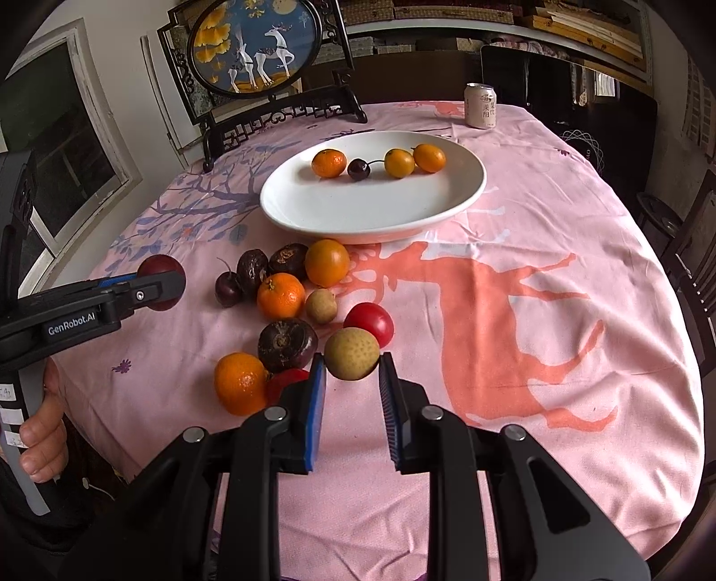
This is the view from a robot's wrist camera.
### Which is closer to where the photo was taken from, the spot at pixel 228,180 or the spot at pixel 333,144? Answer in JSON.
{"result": "spot at pixel 333,144"}

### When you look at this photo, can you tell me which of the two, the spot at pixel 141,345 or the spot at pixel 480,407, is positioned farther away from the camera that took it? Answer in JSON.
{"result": "spot at pixel 141,345"}

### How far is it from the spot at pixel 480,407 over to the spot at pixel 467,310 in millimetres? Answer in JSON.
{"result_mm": 72}

